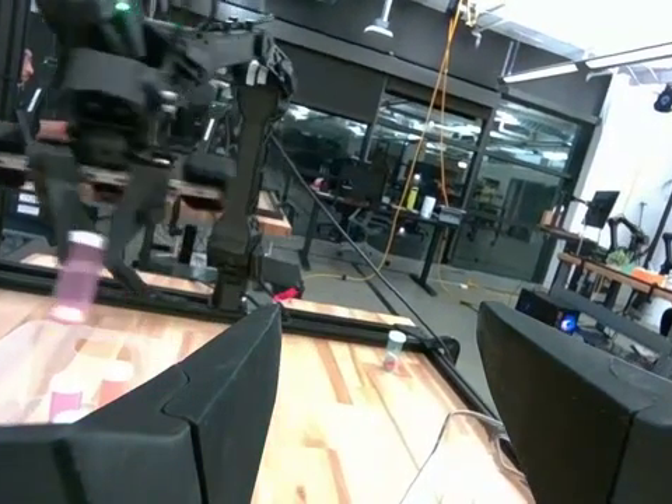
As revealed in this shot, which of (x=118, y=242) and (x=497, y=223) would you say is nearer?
(x=118, y=242)

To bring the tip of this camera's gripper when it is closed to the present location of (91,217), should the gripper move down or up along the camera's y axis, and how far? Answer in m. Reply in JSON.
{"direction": "up", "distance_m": 0.042}

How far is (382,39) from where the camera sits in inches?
179.04

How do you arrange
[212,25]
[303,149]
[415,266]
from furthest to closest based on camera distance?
[415,266] → [303,149] → [212,25]

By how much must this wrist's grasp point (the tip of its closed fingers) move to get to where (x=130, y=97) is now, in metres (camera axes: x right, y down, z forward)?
(-0.152, -0.123, 0.201)

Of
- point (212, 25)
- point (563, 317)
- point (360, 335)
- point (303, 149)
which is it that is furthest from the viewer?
point (303, 149)

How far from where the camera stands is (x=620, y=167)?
15.892 feet

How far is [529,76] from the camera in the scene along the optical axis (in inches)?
189.82

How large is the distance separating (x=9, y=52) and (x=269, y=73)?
33.6 centimetres

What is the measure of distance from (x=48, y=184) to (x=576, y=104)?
575.3 cm

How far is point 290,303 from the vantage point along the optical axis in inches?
34.50

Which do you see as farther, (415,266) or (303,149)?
(415,266)

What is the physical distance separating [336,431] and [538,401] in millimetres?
478

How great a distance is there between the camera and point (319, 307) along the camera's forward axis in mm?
902

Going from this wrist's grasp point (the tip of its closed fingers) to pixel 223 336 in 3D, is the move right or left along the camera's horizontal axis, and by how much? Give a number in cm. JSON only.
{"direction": "left", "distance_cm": 3.5}

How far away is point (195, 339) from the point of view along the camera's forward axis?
657 millimetres

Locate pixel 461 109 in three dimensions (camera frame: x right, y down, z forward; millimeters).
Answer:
(1348, -1526, 4856)

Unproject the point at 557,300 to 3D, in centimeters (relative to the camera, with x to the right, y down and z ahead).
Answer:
(178.1, 38.8, 360.2)

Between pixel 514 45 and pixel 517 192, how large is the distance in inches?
62.13

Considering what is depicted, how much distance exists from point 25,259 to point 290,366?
47.8cm

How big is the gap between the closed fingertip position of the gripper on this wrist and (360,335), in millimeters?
696

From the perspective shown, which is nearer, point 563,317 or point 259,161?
point 259,161

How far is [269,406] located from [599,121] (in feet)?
19.689

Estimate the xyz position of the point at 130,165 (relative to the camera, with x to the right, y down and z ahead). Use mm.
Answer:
(-145, -61, 326)

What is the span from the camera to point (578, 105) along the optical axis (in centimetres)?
502.3

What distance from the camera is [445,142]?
490.8 cm

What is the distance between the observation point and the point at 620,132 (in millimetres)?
4896
